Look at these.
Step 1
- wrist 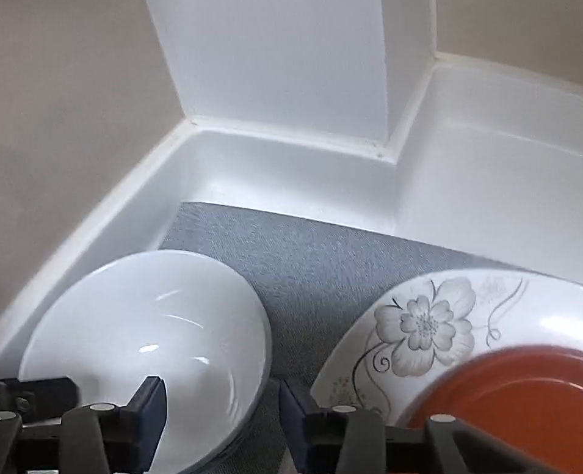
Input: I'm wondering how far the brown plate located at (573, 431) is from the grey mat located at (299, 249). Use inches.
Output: 7
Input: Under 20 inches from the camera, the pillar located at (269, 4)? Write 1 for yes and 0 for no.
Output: 1
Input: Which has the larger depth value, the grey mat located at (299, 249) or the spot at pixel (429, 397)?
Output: grey mat located at (299, 249)
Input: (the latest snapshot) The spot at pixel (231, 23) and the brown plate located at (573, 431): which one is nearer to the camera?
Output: brown plate located at (573, 431)
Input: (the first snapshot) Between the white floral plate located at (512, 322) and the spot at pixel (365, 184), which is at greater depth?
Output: spot at pixel (365, 184)
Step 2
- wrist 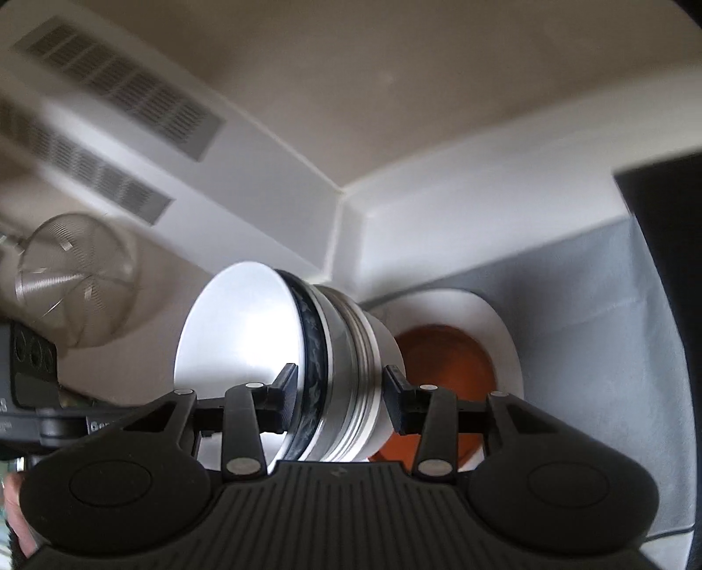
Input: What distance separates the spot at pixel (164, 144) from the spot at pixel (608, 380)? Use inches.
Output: 18
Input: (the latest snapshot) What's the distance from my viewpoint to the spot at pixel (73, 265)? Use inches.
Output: 11
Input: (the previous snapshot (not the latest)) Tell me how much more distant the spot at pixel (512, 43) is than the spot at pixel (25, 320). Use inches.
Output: 4
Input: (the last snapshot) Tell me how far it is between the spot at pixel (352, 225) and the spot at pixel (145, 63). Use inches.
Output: 15
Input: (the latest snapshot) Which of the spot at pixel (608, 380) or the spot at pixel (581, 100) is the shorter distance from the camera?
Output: spot at pixel (608, 380)
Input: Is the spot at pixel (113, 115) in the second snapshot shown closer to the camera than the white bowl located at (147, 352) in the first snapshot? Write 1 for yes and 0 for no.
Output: 0
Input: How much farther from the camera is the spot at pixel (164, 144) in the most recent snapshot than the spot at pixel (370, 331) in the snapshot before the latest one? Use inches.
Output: 3
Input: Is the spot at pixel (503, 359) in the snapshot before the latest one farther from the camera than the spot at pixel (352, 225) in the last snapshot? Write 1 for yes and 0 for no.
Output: 0
